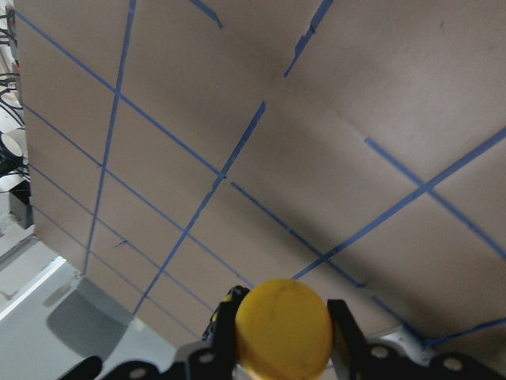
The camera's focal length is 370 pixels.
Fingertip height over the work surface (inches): 13.7
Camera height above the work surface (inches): 16.7
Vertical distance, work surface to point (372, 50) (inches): 0.0
